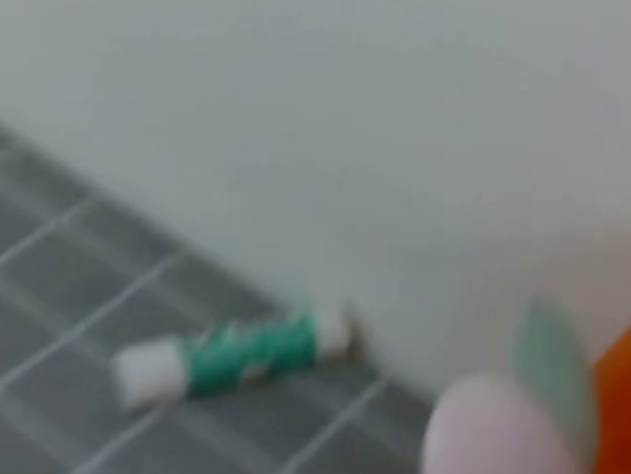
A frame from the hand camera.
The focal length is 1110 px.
Distance from camera: which is greater, the surface at (620, 220) or the surface at (331, 107)? surface at (331, 107)
How far is the surface at (331, 107) away from the surface at (470, 96), in centimeters? Round it. Number only. 5
What distance separates the surface at (141, 346) from the camera, in centimeters? Round it. Number only. 38
Which of the two, the surface at (364, 35) or the surface at (96, 32), is further from the camera? surface at (96, 32)
Tell me the distance from the camera to the surface at (470, 96). Measure in centimeters. Round it. Number only. 32
